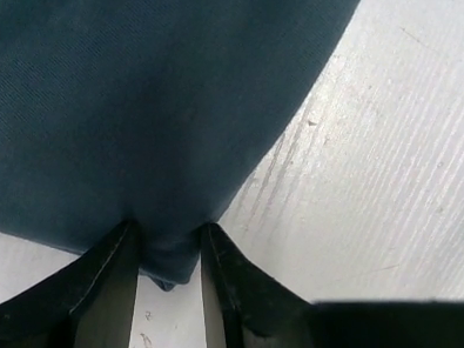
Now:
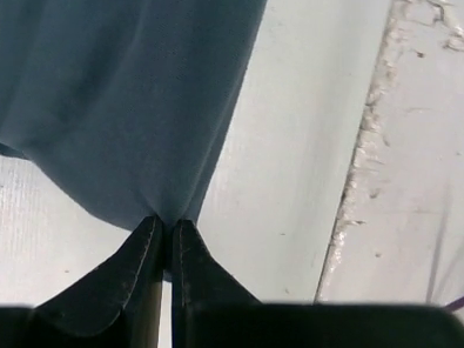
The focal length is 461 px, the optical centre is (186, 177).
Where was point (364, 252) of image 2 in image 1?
out of view
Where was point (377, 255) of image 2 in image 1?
out of view
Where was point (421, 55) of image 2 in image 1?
out of view
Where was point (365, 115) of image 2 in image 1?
out of view
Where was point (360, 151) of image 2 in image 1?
out of view
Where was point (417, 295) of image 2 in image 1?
out of view
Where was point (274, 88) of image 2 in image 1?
out of view
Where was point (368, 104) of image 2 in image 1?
out of view
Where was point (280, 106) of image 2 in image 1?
out of view
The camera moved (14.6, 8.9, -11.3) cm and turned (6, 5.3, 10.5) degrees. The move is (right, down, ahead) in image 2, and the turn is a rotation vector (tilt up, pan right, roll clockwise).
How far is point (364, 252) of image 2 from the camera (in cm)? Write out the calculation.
Match in image 1: out of view, so can't triangulate
Estimated depth: about 36.6 cm
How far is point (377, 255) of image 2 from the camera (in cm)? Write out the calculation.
Match in image 1: out of view, so can't triangulate
Estimated depth: about 37.1 cm
